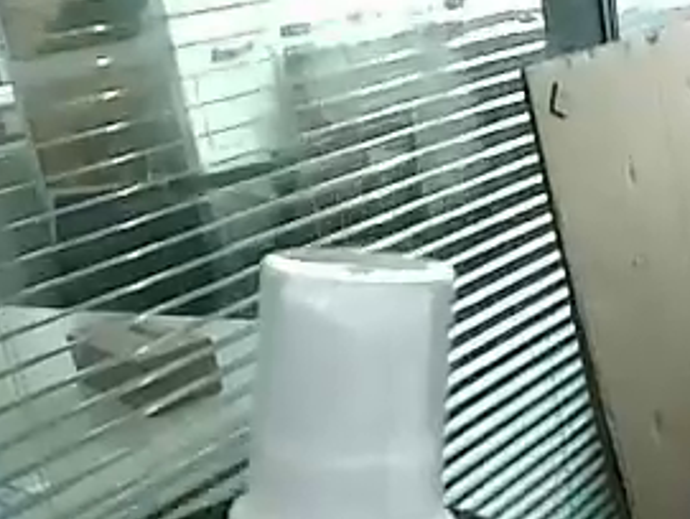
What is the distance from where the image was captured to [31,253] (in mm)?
797

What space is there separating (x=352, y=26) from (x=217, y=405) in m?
0.344

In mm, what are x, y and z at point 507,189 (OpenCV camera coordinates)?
(163, -70, 1154)

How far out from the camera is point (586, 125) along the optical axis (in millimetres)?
1111

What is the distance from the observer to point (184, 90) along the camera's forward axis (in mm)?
881

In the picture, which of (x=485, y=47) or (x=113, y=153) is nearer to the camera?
(x=113, y=153)

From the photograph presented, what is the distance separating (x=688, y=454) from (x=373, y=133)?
0.491 metres

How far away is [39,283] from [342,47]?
34.6cm

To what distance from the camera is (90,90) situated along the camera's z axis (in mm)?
825

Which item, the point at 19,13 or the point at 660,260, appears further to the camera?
the point at 660,260

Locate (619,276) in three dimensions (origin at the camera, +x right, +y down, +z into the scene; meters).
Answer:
(0.276, 0.016, 1.145)

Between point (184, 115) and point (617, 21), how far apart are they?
1.948 ft

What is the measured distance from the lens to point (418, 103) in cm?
106.2

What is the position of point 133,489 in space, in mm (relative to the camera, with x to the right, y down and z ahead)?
(-160, 175, 863)

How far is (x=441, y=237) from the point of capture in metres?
1.089

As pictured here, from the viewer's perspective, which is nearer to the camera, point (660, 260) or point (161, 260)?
point (161, 260)

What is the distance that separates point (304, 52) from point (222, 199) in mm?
149

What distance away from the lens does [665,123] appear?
1.206 meters

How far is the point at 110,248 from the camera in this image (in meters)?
0.840

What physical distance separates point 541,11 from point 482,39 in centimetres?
10.0

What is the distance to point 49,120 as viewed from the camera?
802 mm
